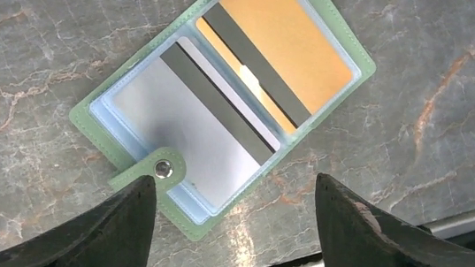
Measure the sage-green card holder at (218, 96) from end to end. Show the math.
Physical size ≈ 16.5 cm
Edge pixels: (117, 189), (332, 2)
Size in pixels = √((332 − 117)² + (189 − 2)²) = 285 px
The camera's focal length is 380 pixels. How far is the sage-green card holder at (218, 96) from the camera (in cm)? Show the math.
Depth = focal length × physical size / size in pixels = 380 × 16.5 / 285 = 22.0 cm
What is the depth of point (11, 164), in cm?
20.4
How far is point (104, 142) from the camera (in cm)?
21.0
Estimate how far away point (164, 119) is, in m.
0.211
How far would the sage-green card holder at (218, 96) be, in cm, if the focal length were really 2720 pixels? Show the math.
Depth = focal length × physical size / size in pixels = 2720 × 16.5 / 285 = 157.5 cm
